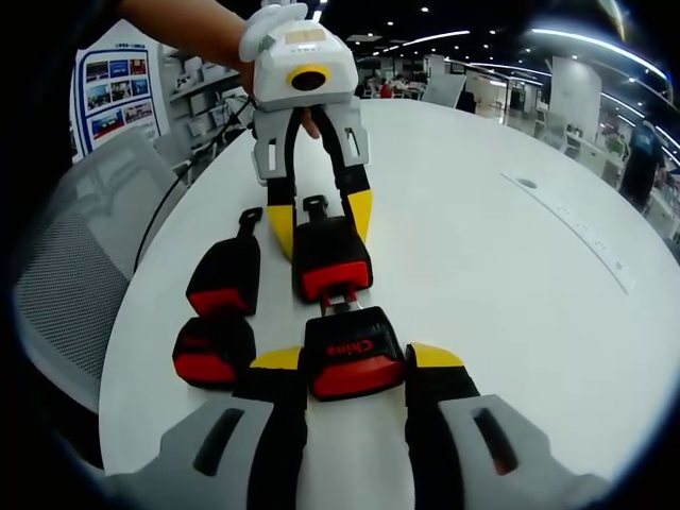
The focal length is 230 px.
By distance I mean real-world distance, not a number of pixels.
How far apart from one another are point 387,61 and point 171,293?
21.570 ft

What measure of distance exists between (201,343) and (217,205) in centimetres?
25.1

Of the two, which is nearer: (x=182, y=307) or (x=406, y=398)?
(x=406, y=398)

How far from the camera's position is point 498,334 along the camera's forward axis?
11.8 cm

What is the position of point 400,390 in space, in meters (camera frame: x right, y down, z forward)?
(0.029, 0.076, 0.103)

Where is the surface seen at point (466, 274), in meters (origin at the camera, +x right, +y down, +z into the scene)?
(0.095, 0.019, 0.160)

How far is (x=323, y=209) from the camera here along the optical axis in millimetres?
231

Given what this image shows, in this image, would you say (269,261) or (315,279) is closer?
(315,279)

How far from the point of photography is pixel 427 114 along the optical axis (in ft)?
2.608

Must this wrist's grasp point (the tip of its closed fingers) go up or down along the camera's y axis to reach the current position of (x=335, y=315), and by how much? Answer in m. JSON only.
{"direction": "up", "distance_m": 0.025}

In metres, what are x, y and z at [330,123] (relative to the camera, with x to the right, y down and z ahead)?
(-0.013, -0.104, 0.163)

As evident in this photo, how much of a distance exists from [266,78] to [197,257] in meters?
0.189

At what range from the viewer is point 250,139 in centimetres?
65.9

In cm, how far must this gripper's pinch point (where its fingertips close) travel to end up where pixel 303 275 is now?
5.8

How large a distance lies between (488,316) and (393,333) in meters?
0.076

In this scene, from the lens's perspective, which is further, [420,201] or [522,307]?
[420,201]

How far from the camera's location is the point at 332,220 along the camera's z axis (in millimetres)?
182

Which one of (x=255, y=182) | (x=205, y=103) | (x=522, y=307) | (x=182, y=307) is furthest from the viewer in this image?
(x=205, y=103)

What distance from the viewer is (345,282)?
145 millimetres

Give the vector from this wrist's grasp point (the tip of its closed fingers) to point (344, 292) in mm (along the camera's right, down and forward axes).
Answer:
(-6, -34, 21)

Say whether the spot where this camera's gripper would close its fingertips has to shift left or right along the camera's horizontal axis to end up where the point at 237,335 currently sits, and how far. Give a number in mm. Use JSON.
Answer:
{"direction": "left", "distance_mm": 67}

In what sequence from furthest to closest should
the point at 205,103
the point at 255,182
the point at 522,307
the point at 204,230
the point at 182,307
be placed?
the point at 205,103 > the point at 255,182 > the point at 204,230 > the point at 182,307 > the point at 522,307

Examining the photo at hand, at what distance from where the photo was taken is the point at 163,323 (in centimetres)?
14.0

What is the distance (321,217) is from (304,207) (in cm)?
4.0

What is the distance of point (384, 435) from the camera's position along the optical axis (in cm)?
8.5

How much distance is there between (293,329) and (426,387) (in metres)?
0.095

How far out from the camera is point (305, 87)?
113 millimetres
